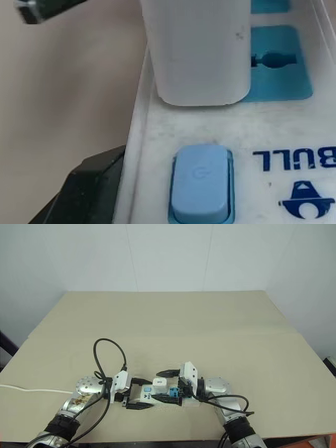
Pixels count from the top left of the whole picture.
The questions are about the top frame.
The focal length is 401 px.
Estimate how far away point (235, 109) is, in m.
0.099
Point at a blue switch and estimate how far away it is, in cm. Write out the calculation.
Location: (200, 185)
Edge pixels: (170, 186), (232, 186)
Span in pixels = 232 - 170 = 62 px
Actual span ≈ 1.3 cm
Distance = focal length · actual span / span in pixels = 401 · 1.3 / 62 = 8.4 cm
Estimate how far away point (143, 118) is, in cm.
10.0
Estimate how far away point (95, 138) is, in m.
0.139
